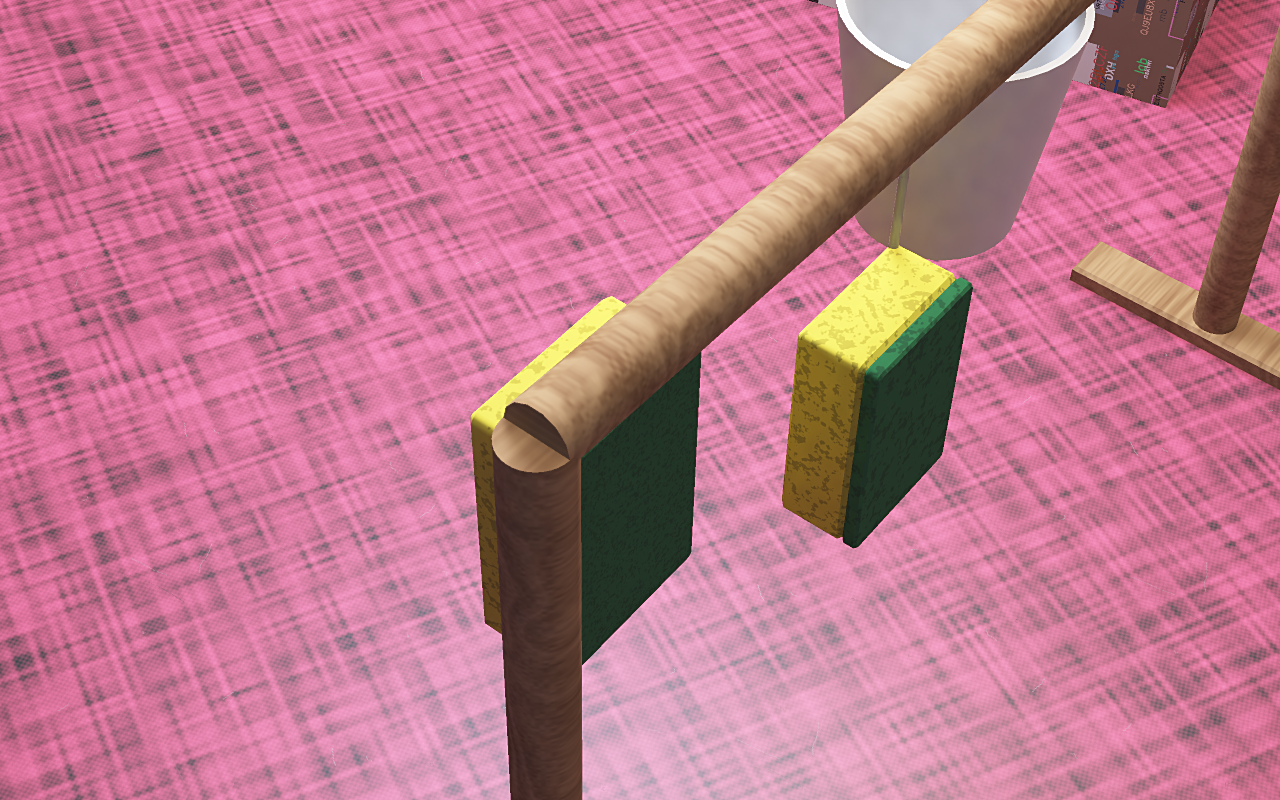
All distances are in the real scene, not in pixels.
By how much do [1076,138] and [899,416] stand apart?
0.598 meters

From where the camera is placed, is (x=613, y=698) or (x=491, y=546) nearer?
(x=491, y=546)

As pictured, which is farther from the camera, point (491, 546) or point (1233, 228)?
point (1233, 228)

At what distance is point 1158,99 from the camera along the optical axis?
4.127 ft

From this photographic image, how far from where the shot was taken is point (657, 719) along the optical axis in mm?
956

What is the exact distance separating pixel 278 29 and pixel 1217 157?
57.7cm

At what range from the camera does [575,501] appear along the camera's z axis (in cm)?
57.2

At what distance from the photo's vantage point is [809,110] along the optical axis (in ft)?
4.114

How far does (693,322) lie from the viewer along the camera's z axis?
582 mm

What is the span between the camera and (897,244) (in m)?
0.697

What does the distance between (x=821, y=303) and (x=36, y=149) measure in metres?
0.468

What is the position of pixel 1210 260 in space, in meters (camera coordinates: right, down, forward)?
(0.299, -0.073, 1.090)

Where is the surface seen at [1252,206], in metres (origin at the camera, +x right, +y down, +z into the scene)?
(0.308, -0.097, 1.048)

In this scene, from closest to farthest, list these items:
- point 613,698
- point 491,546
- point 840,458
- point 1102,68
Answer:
point 491,546
point 840,458
point 613,698
point 1102,68

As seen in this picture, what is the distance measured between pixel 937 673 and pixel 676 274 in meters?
0.439

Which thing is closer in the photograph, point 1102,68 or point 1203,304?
point 1203,304

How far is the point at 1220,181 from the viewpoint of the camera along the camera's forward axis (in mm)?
1217

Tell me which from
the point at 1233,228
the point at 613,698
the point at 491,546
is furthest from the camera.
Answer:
the point at 1233,228

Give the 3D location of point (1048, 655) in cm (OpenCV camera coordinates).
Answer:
(19.3, 12.1, 98.4)

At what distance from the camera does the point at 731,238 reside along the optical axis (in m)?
0.599

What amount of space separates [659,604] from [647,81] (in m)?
0.397

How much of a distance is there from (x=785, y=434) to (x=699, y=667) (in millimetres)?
154

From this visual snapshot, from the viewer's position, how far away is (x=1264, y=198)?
104.3 centimetres
